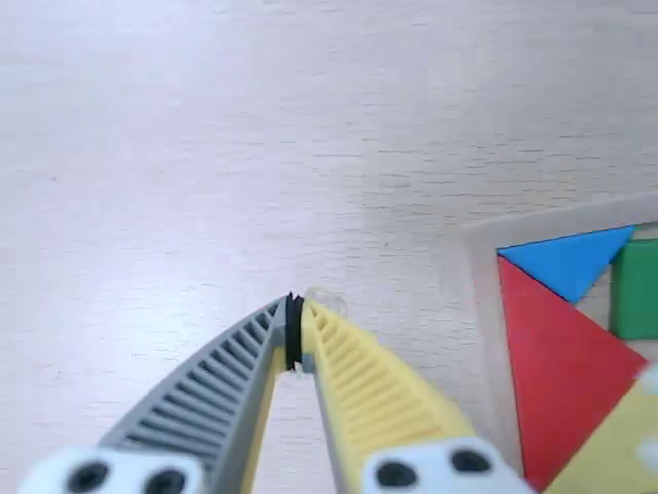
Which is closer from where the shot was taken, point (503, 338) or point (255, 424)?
point (255, 424)

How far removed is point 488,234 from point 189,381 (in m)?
0.12

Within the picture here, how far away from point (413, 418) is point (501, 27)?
138mm

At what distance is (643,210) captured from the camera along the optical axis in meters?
0.17

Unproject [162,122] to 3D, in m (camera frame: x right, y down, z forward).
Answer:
(-0.057, -0.043, 0.173)

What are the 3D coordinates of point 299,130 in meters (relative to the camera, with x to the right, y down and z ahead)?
(-0.007, -0.040, 0.170)

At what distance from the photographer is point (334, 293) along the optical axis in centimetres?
17.9

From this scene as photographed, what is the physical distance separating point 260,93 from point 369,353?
10.7 cm

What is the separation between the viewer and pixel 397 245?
0.17 metres

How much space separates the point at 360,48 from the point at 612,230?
4.32 inches

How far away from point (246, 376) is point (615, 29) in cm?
16.7

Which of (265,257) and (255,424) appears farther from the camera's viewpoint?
(265,257)

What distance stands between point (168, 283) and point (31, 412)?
82mm

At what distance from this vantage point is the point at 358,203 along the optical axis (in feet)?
0.57

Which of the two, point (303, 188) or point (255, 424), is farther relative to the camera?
point (303, 188)

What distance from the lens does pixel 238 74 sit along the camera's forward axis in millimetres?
169

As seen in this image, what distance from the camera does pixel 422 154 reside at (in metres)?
0.17

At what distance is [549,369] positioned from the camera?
0.560 ft

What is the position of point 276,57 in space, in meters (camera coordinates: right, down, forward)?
(-0.015, -0.065, 0.167)

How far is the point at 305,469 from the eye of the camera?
0.19 meters

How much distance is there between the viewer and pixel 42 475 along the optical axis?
0.225 ft
